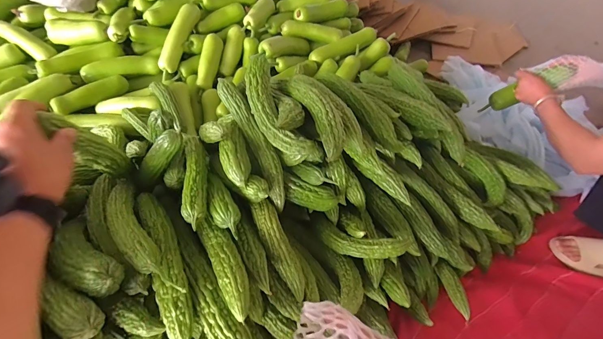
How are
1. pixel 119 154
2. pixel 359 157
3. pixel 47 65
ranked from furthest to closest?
1. pixel 47 65
2. pixel 359 157
3. pixel 119 154

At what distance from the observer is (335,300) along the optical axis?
603mm

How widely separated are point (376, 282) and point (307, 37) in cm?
87.3

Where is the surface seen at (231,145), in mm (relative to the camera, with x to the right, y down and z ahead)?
(-124, -42, 558)

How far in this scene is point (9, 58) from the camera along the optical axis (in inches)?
40.39

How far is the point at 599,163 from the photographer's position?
655 millimetres

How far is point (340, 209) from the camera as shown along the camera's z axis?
692 millimetres

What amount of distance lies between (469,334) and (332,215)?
386mm

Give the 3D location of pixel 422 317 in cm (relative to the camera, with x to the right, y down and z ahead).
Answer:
(24.7, 30.5, 65.6)

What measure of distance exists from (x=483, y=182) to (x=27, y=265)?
853 mm

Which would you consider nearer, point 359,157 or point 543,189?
point 359,157

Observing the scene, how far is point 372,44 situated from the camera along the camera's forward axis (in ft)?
3.51

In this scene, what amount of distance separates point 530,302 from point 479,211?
249 millimetres

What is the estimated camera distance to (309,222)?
0.68 meters

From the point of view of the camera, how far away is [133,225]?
483 mm

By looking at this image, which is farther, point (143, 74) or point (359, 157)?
point (143, 74)

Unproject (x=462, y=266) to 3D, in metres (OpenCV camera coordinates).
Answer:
(0.353, 0.215, 0.705)

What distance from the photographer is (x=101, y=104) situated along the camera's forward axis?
94.6cm

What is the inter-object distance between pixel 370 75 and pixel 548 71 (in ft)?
1.48

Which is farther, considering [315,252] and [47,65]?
[47,65]

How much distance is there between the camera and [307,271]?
598mm

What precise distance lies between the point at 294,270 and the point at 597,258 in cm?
73.1

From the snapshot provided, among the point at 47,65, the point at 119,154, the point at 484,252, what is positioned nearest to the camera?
the point at 119,154
